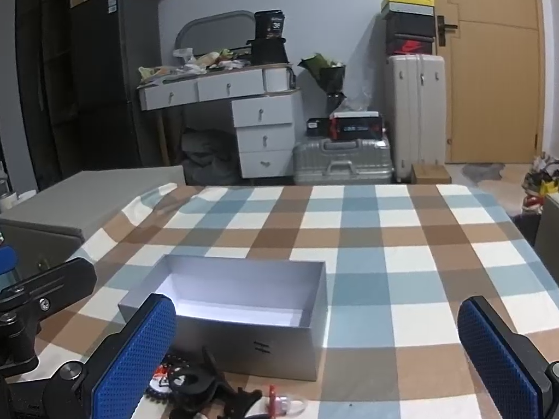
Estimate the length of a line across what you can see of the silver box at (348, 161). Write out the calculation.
Actual span ≈ 46.8 cm
Opposite edges: (294, 161), (391, 161)
Apparent span = 391 - 294 = 97 px
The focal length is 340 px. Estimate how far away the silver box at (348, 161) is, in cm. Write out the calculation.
Distance from the camera = focal length · actual span / apparent span = 340 · 46.8 / 97 = 164.0 cm
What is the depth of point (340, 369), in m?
0.268
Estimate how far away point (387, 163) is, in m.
1.582
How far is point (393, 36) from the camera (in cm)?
167.5
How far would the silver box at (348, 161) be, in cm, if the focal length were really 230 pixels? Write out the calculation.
Distance from the camera = focal length · actual span / apparent span = 230 · 46.8 / 97 = 111.0 cm
